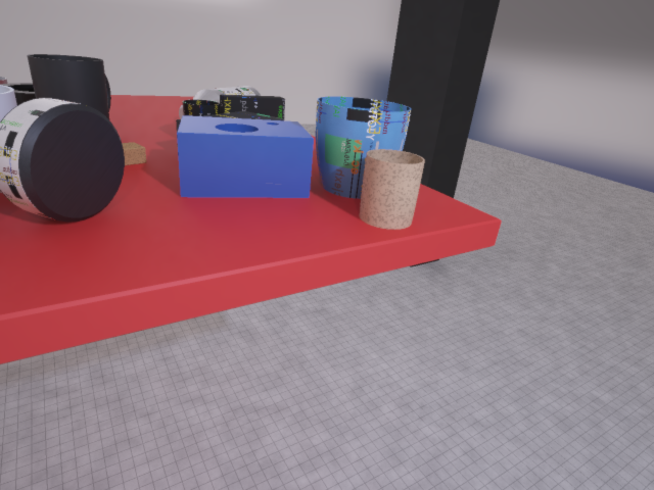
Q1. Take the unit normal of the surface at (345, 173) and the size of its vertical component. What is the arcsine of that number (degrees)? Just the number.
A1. 12

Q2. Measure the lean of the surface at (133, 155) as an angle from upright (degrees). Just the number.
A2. 0

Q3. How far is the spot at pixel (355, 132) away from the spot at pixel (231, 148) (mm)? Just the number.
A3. 112

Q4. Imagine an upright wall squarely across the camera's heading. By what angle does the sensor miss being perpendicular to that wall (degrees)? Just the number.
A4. 64

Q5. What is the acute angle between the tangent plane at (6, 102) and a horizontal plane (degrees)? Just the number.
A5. 90

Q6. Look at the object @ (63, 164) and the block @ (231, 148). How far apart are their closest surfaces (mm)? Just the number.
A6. 43

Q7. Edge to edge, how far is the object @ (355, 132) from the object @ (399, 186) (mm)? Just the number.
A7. 15

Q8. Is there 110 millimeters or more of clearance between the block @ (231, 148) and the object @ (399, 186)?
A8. No

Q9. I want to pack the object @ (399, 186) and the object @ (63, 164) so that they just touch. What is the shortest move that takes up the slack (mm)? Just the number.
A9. 195

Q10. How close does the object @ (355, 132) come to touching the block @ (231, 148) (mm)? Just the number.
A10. 9

